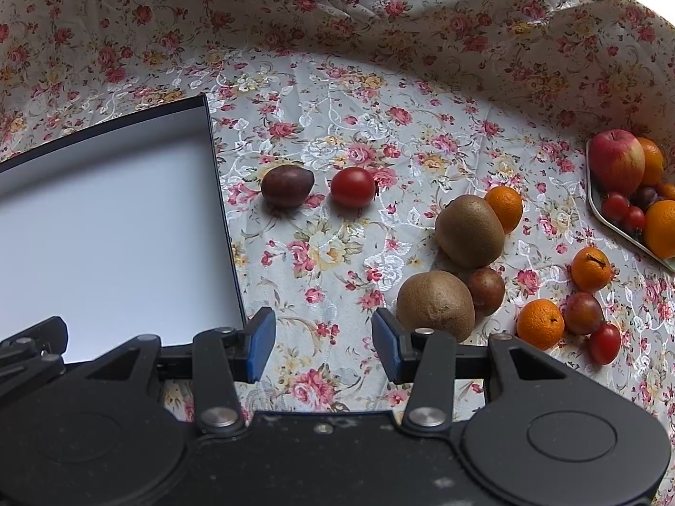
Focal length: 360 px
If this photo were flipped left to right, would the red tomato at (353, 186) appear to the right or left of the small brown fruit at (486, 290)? right
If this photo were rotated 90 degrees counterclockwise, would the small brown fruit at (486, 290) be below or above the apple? below
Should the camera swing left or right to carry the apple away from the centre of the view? left
